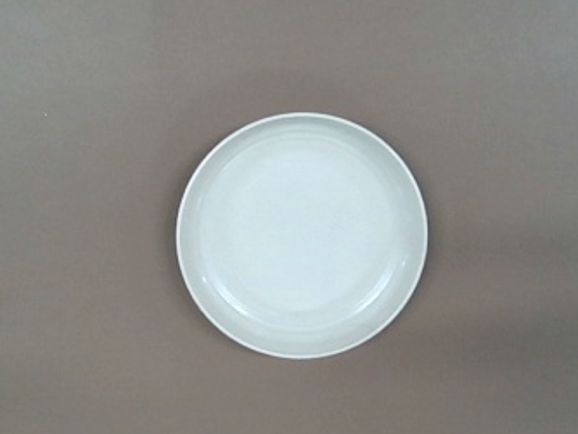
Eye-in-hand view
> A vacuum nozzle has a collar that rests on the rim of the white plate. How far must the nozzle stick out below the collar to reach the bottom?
0.7 in
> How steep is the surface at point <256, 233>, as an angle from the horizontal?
2 degrees
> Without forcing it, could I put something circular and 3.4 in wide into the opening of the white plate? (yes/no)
Yes
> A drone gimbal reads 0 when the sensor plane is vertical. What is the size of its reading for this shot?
81 degrees
